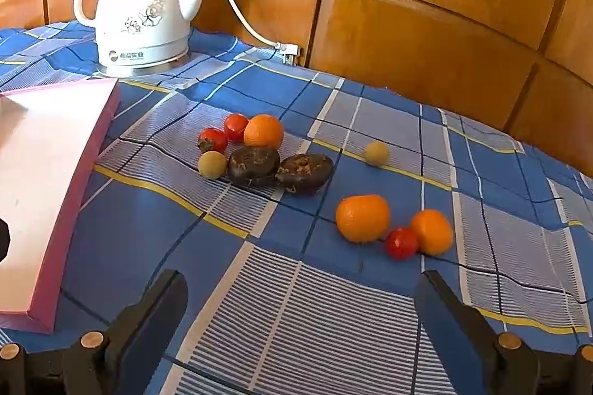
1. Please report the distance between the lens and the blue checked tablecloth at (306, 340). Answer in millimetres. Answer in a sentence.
The blue checked tablecloth at (306, 340) sits 176 millimetres from the camera.
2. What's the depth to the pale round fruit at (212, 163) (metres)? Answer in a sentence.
The pale round fruit at (212, 163) appears at a camera distance of 0.263 metres.
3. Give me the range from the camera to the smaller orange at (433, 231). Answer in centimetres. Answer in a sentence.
The range from the camera to the smaller orange at (433, 231) is 24.2 centimetres.
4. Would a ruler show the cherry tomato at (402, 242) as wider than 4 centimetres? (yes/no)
no
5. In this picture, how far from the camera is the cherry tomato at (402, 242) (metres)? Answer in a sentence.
In this image, the depth of the cherry tomato at (402, 242) is roughly 0.234 metres.
